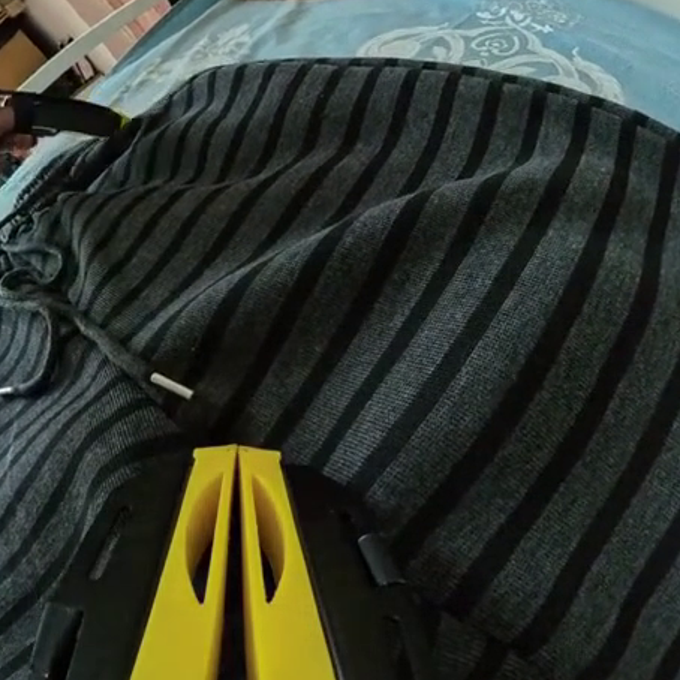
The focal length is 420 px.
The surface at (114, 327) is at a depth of 212 mm.
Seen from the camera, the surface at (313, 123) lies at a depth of 269 mm.
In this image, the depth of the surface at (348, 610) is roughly 67 mm.
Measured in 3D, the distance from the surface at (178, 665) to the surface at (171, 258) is 223 mm.
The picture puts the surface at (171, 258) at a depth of 234 mm.
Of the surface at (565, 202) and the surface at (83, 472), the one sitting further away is the surface at (565, 202).
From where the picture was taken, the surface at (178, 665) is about 49 mm away.
